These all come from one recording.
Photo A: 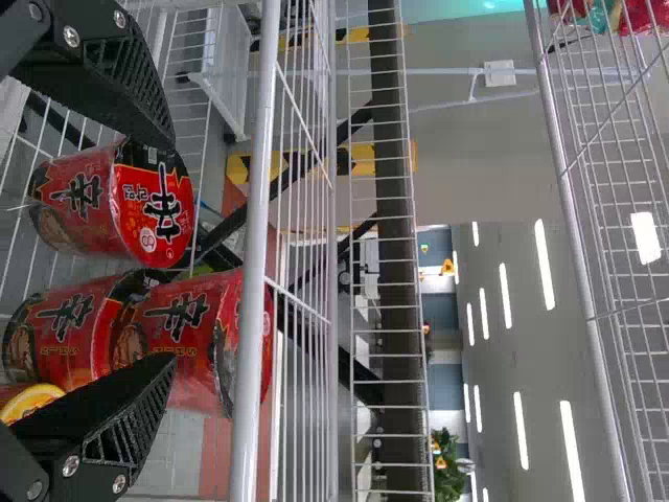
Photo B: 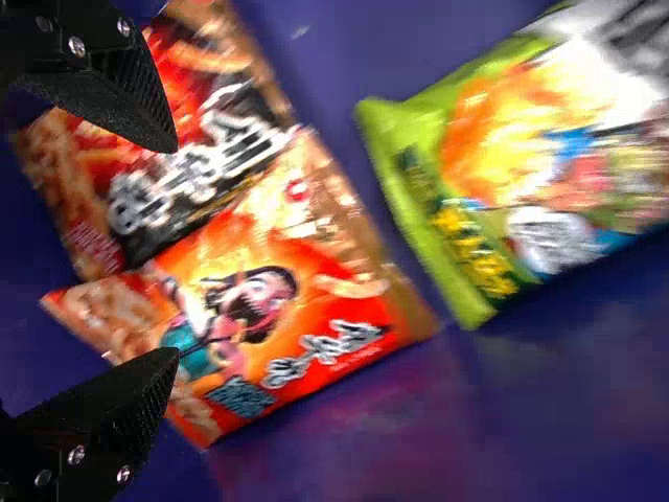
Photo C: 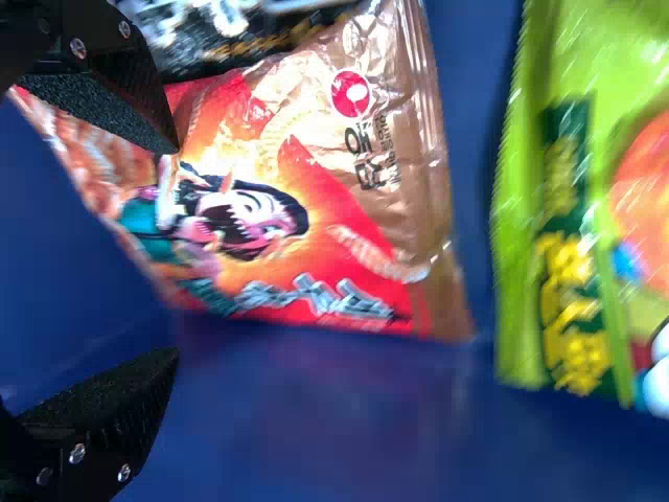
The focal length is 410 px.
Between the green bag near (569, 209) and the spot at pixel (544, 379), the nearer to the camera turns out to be the green bag near (569, 209).
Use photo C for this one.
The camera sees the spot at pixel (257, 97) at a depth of sixteen centimetres.
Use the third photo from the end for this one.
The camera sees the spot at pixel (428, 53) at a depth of one hundred seventy-six centimetres.
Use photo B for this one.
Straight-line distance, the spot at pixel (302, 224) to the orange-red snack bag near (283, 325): seven centimetres.
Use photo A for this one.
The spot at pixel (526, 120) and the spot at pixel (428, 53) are fifty-one centimetres apart.
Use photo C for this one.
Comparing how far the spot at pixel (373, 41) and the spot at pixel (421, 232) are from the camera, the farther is the spot at pixel (421, 232).
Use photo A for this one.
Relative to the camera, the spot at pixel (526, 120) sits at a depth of one hundred sixty centimetres.
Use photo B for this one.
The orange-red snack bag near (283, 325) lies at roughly twenty-eight centimetres from the camera.
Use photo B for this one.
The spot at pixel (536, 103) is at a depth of twenty-four centimetres.
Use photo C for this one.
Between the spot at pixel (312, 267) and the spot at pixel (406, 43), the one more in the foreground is the spot at pixel (406, 43).
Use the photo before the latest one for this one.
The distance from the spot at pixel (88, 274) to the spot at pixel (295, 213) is eighteen centimetres.
